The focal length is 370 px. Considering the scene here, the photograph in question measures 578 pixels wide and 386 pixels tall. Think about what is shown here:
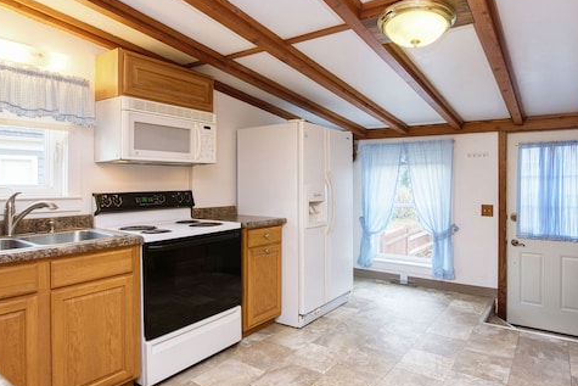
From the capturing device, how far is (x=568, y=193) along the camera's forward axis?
3.55 m

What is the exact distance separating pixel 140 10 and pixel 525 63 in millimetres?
2550

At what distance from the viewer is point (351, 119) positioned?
14.6 feet

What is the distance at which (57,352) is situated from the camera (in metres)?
1.97

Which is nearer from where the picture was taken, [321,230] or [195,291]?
[195,291]

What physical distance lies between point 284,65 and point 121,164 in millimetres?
1449

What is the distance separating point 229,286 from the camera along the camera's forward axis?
283 cm

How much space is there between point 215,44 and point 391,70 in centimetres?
131

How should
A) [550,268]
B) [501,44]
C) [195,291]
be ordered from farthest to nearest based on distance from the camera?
[550,268] > [195,291] > [501,44]

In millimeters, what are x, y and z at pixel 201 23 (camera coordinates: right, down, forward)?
(-549, -1075, 2395)

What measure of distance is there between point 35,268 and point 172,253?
2.34 feet

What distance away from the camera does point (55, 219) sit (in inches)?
99.5

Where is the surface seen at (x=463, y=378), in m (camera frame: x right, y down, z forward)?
(1.12, 1.19, 2.34)

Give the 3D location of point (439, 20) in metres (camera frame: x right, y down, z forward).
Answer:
(0.75, -0.86, 1.77)

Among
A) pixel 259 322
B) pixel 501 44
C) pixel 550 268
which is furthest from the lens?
pixel 550 268

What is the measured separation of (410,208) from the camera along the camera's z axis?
4.57 metres

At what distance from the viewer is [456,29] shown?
2103mm

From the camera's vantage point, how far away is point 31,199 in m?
2.45

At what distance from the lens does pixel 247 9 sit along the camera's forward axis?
2145 mm

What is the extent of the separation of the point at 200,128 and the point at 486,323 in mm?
3000

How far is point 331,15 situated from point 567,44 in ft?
4.79

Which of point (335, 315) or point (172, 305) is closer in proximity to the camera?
point (172, 305)
